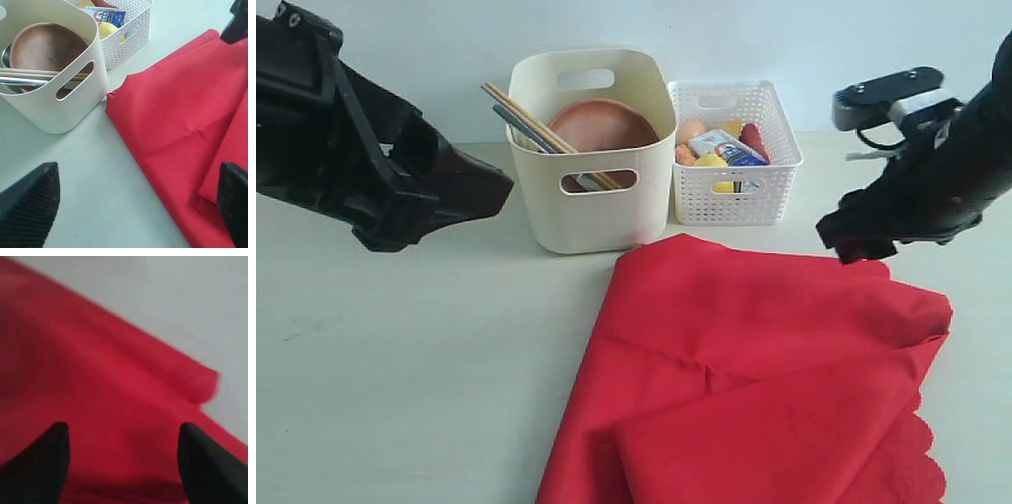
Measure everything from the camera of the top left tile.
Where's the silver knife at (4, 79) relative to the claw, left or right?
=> For the silver knife at (4, 79), it's left.
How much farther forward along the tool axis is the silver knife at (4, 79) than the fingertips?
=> The silver knife at (4, 79): 23.7 centimetres.
